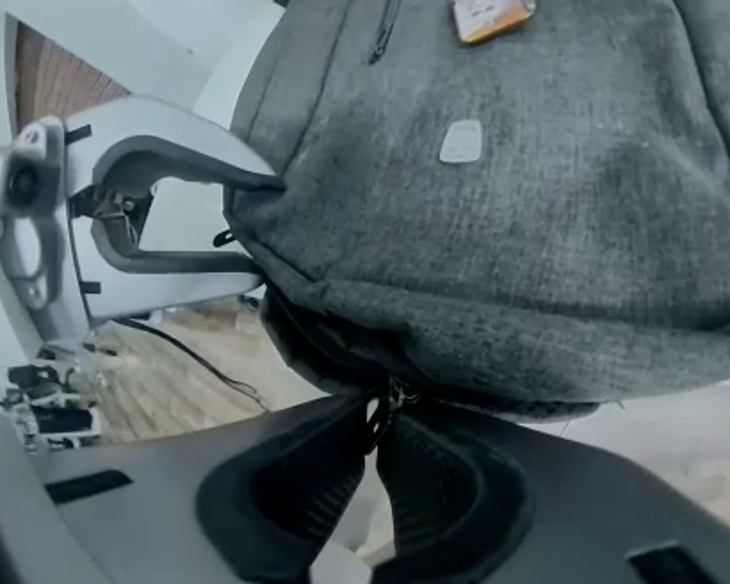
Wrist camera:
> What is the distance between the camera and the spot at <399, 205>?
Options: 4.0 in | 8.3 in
4.0 in
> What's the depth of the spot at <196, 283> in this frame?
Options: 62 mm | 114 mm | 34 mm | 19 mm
114 mm
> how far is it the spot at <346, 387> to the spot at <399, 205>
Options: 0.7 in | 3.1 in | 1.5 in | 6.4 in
3.1 in
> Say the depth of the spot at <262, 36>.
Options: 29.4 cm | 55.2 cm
29.4 cm
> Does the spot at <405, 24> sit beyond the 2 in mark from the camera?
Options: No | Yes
Yes
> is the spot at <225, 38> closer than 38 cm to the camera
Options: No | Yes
No
